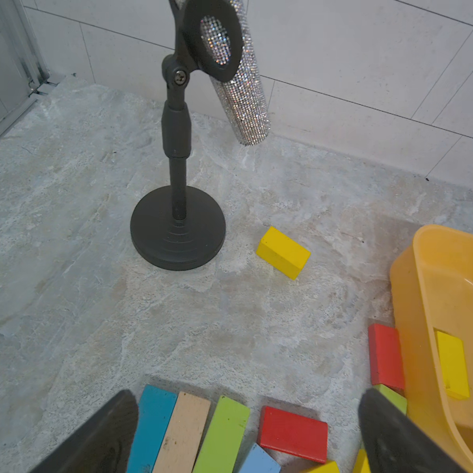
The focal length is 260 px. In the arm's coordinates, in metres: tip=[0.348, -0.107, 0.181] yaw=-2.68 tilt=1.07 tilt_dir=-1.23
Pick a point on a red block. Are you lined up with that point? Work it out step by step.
Red block: at (293, 434)
Spot straight below the gripper: (212, 420)
Error right in the image ≈ 0.070 m
Error up in the image ≈ -0.010 m
Image right, in the arm's axes = (cos(yaw), sin(yaw)) = (cos(-2.68), sin(-2.68)) = (-0.895, -0.445)
Image up, in the arm's axes = (-sin(yaw), cos(yaw)) = (0.445, -0.895)
Move = error right × image right + error up × image up = 0.070 × (-0.895, -0.445) + (-0.010) × (0.445, -0.895) = (-0.067, -0.022) m
Goal = tip + move = (0.348, -0.107) + (-0.067, -0.022) = (0.281, -0.129) m
Length of the move = √((-0.067)² + (-0.022)²) = 0.071 m
Lined up (within 0.02 m)? 0.071 ≥ 0.02, so no
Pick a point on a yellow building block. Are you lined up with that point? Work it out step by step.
Yellow building block: at (279, 250)
Spot straight below the gripper: (212, 420)
Error right in the image ≈ 0.064 m
Error up in the image ≈ 0.153 m
Image right, in the arm's axes = (cos(yaw), sin(yaw)) = (cos(-2.68), sin(-2.68)) = (-0.895, -0.445)
Image up, in the arm's axes = (-sin(yaw), cos(yaw)) = (0.445, -0.895)
Move = error right × image right + error up × image up = 0.064 × (-0.895, -0.445) + 0.153 × (0.445, -0.895) = (0.011, -0.165) m
Goal = tip + move = (0.348, -0.107) + (0.011, -0.165) = (0.359, -0.272) m
Length of the move = √(0.011² + (-0.165)²) = 0.165 m
Lined up (within 0.02 m)? 0.165 ≥ 0.02, so no
